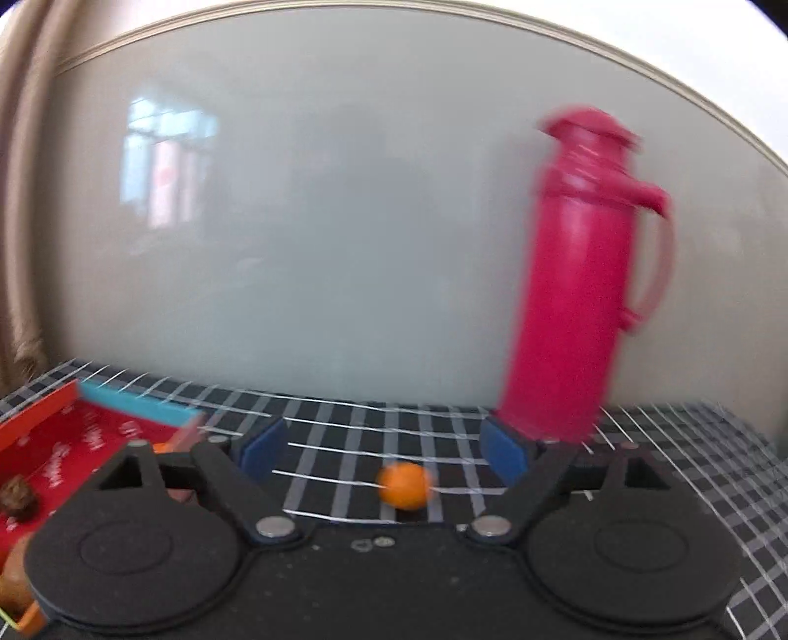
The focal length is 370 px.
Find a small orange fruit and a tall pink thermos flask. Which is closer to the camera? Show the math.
Small orange fruit: pixel (405, 485), depth ~ 26.3 cm
Tall pink thermos flask: pixel (581, 280), depth ~ 33.1 cm
Compare the depths: 26.3 < 33.1
Closer: small orange fruit
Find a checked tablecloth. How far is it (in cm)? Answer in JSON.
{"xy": [344, 433], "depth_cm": 38.0}
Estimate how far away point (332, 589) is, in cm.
4.3
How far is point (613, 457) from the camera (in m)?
0.08
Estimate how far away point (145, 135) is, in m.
0.38
